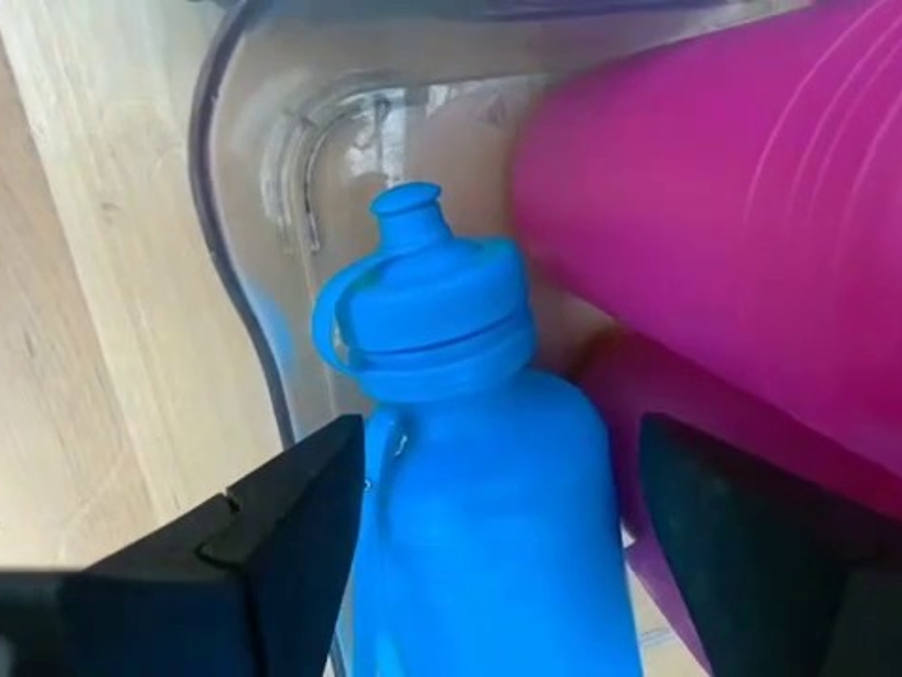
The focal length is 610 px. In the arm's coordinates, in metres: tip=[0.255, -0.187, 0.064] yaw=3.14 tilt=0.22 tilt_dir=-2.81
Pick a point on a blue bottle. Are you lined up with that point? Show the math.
Blue bottle: pixel (483, 546)
Where the gripper would land: (503, 427)
Gap right in the image ≈ -0.005 m
Gap up in the image ≈ -0.020 m
Image right, in the arm's axes = (cos(yaw), sin(yaw)) = (cos(3.14), sin(3.14)) = (-1.000, 0.002)
Image up, in the arm's axes = (-sin(yaw), cos(yaw)) = (-0.002, -1.000)
Move = gap right · image right + gap up · image up = -0.005 · (-1.000, 0.002) + (-0.020) · (-0.002, -1.000) = (0.005, 0.020) m
New position = tip + move = (0.255, -0.187) + (0.005, 0.020) = (0.260, -0.167) m
Length of the move = √(0.005² + 0.020²) = 0.021 m
Lined up (within 0.02 m)? 0.021 ≥ 0.02, so no
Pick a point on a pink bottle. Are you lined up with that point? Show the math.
Pink bottle: pixel (795, 245)
Where the gripper would land: (503, 427)
Gap right in the image ≈ 0.029 m
Gap up in the image ≈ 0.037 m
Image right, in the arm's axes = (cos(yaw), sin(yaw)) = (cos(3.14), sin(3.14)) = (-1.000, 0.002)
Image up, in the arm's axes = (-sin(yaw), cos(yaw)) = (-0.002, -1.000)
Move = gap right · image right + gap up · image up = 0.029 · (-1.000, 0.002) + 0.037 · (-0.002, -1.000) = (-0.029, -0.037) m
New position = tip + move = (0.255, -0.187) + (-0.029, -0.037) = (0.226, -0.224) m
Length of the move = √((-0.029)² + (-0.037)²) = 0.047 m
Lined up (within 0.02 m)? 0.047 ≥ 0.02, so no
